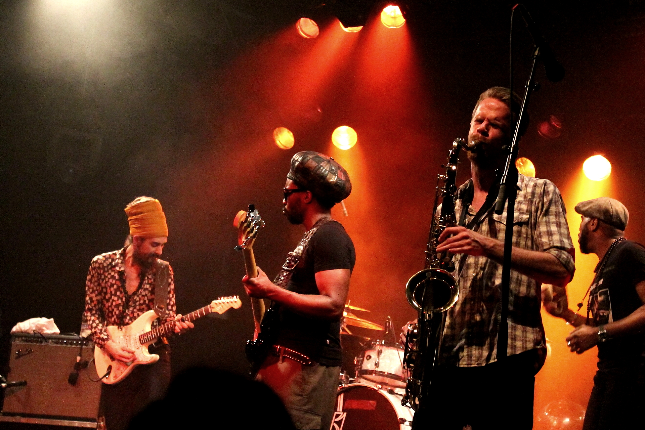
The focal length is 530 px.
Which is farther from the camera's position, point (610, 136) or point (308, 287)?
point (610, 136)

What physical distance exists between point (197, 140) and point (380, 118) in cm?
287

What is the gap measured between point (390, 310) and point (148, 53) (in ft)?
17.2

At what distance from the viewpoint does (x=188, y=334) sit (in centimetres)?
807

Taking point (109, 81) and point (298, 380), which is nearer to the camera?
point (298, 380)

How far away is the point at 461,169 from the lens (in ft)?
24.9

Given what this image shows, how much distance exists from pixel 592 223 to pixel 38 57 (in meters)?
7.30

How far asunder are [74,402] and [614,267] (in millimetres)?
5839

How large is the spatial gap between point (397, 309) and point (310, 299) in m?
5.47

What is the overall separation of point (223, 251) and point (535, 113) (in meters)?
5.00

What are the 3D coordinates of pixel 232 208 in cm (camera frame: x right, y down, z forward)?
(-142, -10, 835)

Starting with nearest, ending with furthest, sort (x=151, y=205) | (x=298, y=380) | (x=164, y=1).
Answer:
1. (x=298, y=380)
2. (x=151, y=205)
3. (x=164, y=1)

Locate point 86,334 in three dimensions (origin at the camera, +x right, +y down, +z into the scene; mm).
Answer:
(-2643, 1339, 5891)

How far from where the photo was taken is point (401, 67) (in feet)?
24.5

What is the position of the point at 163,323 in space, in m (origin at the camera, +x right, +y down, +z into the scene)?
(-1.75, 1.19, 5.78)

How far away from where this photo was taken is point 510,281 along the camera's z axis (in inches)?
96.4

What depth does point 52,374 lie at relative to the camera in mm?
6273

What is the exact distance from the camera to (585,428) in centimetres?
356

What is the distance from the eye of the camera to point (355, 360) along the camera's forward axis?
6.21m

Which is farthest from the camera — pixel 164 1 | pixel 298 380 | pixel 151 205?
pixel 164 1

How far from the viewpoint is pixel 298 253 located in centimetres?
300

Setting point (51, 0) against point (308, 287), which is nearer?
point (308, 287)

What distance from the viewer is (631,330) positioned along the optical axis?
11.2ft
